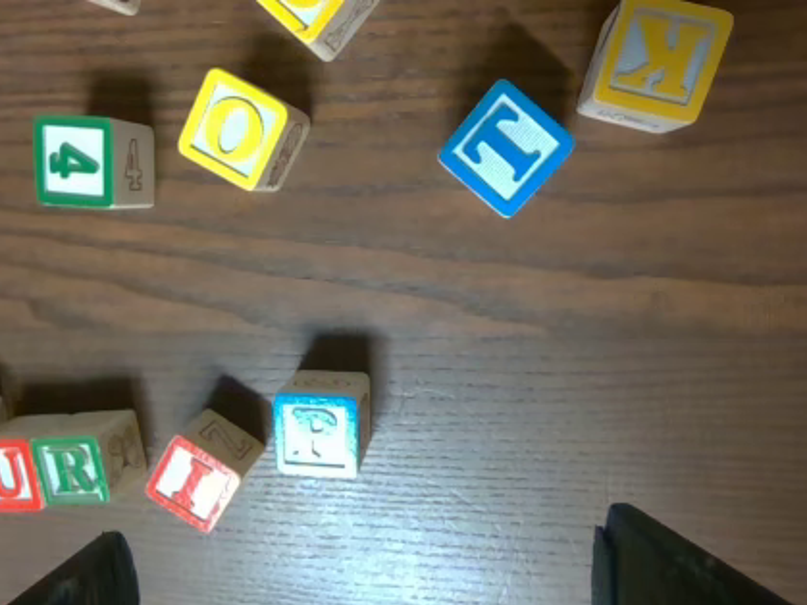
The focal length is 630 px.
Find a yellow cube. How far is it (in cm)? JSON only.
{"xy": [661, 45], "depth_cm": 17.3}
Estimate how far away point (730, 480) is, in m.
0.23
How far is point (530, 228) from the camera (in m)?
0.22
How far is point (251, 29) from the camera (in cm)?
22.2
